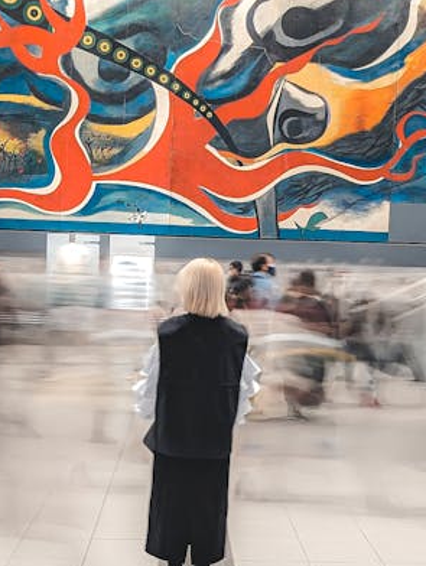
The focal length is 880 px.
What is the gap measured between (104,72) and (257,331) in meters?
7.21

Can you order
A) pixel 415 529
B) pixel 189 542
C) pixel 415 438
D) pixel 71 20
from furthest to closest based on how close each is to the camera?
pixel 71 20, pixel 415 438, pixel 415 529, pixel 189 542

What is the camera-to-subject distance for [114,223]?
1405cm

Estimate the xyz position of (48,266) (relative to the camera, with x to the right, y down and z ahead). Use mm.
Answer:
(-2016, -201, 10824)

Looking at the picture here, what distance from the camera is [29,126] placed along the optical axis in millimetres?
13984

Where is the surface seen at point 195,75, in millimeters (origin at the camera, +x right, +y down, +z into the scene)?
(-272, -3241, 13945)

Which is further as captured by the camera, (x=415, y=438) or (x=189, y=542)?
(x=415, y=438)

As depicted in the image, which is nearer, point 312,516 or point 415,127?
point 312,516

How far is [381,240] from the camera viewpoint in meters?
14.0

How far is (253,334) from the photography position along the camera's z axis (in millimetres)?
8256

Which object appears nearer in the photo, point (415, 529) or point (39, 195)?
point (415, 529)

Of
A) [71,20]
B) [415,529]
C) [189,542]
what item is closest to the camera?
[189,542]

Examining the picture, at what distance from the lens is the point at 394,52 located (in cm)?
1404

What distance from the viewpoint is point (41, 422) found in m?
7.70

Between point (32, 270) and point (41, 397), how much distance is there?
48.5 inches

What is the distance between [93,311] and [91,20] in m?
7.61

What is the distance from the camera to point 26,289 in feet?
26.0

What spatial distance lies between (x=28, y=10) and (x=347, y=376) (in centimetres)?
852

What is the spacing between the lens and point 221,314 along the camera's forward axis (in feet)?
12.5

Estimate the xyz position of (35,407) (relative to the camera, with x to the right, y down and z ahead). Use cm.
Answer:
(-164, 115, 810)

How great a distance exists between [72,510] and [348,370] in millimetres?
4123

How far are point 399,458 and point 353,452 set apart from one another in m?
0.35

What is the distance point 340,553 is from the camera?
14.5 feet
